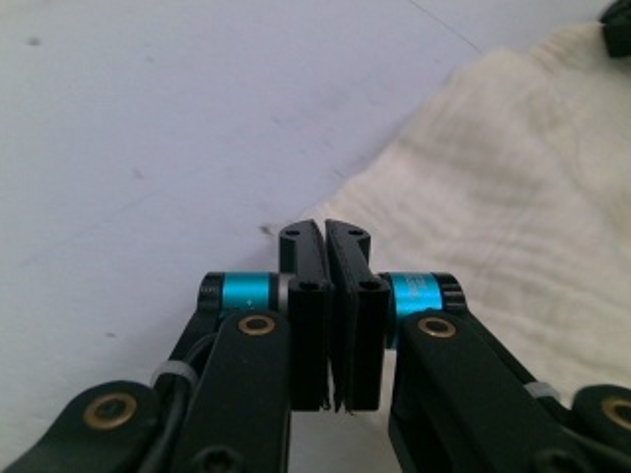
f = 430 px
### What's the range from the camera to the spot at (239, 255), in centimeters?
15.5 cm

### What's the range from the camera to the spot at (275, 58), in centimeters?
21.6 cm

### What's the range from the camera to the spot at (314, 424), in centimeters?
12.9 cm

